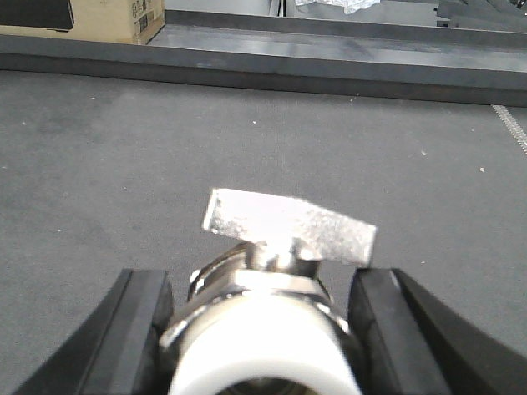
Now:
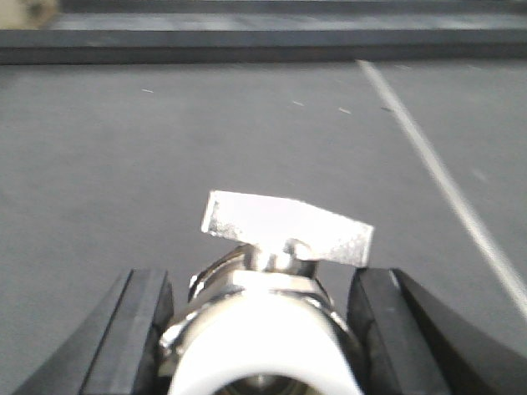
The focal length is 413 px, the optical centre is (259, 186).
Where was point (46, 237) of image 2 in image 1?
hidden
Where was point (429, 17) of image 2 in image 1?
out of view
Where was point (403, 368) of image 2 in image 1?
on the gripper
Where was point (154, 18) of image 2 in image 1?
[261, 38]
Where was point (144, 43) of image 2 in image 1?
[253, 67]
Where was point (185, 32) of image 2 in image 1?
[299, 60]
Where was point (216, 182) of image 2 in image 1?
hidden
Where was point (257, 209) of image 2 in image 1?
moved
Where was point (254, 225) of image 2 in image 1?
moved
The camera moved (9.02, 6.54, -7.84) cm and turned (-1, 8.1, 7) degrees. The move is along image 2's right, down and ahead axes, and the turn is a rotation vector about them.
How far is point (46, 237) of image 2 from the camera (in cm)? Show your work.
In image 1: hidden, so can't triangulate
Depth ≈ 57.4 cm
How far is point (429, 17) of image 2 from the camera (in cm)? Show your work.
In image 1: out of view, so can't triangulate
Depth ≈ 118.2 cm
